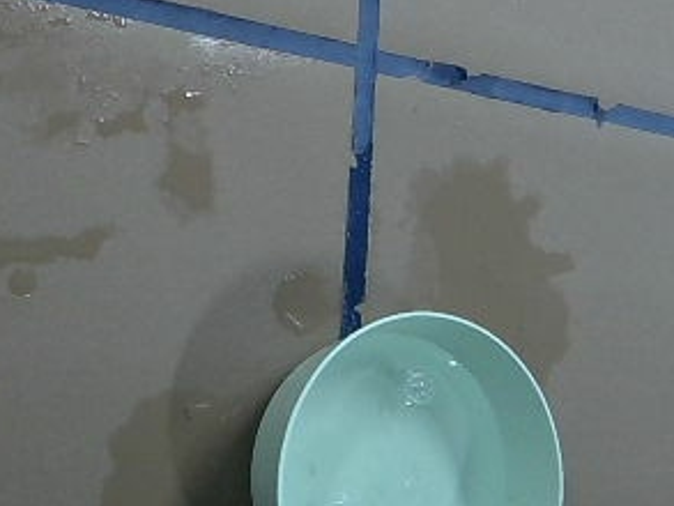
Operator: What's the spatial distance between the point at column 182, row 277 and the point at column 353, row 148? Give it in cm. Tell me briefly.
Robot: The distance is about 9.1 cm.
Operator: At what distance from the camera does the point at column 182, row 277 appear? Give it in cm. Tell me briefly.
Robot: Close to 39.2 cm.
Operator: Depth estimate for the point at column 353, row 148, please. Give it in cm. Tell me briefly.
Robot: I'd say 43.3 cm.
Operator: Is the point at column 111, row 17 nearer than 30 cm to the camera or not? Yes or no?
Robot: no
